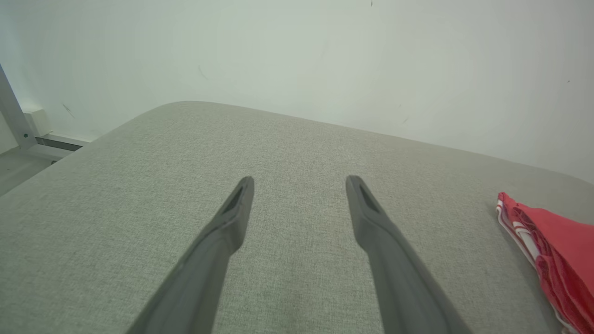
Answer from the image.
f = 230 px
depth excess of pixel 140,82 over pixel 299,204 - 0.36m
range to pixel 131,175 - 0.25m
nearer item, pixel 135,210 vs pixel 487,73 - pixel 135,210
